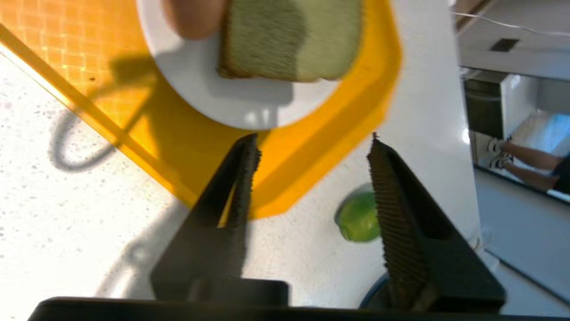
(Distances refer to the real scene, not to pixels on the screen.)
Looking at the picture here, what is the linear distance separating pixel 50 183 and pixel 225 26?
19.3 centimetres

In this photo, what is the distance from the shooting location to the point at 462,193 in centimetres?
60.0

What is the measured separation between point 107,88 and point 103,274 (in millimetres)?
190

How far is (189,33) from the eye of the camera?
21.3cm

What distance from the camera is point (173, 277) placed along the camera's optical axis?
0.218 ft

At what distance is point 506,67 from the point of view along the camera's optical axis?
3.789 feet

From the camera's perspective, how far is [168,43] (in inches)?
8.77

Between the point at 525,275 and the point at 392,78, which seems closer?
the point at 392,78

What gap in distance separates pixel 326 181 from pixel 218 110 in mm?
188

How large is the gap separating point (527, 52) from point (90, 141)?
1.522 meters

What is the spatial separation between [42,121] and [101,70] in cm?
5.8

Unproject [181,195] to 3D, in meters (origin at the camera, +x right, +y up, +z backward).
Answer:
(-0.102, -0.034, -0.278)

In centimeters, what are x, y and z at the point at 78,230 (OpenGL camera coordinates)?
(-19.0, -6.4, -25.9)

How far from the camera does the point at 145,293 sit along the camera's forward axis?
321mm

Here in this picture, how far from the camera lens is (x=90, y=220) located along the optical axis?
0.260m

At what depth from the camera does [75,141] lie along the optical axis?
0.229 m

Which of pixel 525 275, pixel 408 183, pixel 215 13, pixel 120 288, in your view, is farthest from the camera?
pixel 525 275

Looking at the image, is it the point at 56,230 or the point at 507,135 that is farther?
the point at 507,135

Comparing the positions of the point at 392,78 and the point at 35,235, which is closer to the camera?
the point at 35,235

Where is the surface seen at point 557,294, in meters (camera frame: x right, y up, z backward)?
(0.667, -0.327, -0.698)

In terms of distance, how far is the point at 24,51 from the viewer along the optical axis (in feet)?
0.625

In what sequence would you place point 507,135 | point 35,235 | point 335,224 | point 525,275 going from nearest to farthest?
point 35,235
point 335,224
point 525,275
point 507,135

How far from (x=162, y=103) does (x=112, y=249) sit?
0.156 metres
